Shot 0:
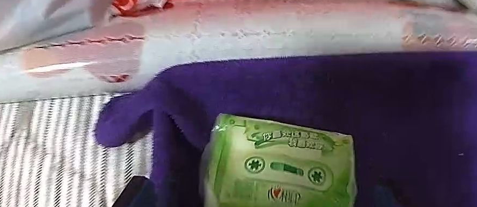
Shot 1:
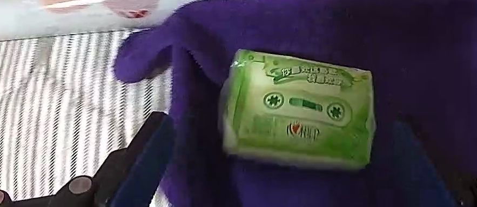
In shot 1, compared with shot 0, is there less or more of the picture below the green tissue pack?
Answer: more
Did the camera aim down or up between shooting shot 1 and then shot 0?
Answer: up
